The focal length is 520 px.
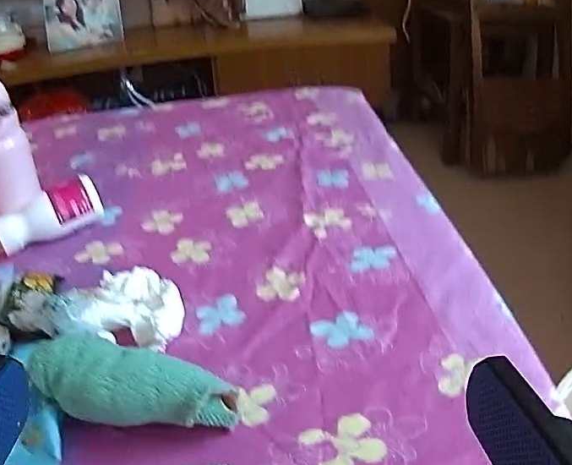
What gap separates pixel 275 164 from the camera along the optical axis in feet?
2.01

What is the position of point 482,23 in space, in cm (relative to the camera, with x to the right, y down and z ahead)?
(56.0, -57.6, 130.6)

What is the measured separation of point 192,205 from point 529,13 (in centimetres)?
128.5

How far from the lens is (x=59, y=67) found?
1.38m

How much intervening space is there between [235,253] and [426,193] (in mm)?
218

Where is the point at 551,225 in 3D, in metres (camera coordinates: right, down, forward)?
(0.706, -0.014, 1.258)

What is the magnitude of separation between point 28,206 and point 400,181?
0.39m

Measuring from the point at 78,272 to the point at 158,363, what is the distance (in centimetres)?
20.3

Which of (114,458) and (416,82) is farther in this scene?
(416,82)

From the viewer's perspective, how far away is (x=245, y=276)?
43.3 centimetres

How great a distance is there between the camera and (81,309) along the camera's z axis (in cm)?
34.1

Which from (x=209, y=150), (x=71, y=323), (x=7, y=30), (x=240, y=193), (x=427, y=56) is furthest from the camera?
(x=427, y=56)

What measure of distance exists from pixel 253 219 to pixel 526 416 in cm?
43.3

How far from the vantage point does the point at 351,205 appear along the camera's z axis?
1.727ft

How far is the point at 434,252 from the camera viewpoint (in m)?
0.45

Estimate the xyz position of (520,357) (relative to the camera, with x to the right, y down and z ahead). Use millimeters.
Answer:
(169, 89, 340)

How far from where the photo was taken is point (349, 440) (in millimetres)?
293

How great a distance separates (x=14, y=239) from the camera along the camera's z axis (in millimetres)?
457

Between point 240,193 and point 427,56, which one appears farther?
point 427,56

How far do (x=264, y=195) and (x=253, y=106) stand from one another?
0.29 metres

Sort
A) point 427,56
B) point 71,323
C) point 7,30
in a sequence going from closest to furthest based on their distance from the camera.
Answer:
1. point 71,323
2. point 7,30
3. point 427,56

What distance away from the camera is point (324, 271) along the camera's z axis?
434 mm

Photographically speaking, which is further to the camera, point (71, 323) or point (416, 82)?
point (416, 82)
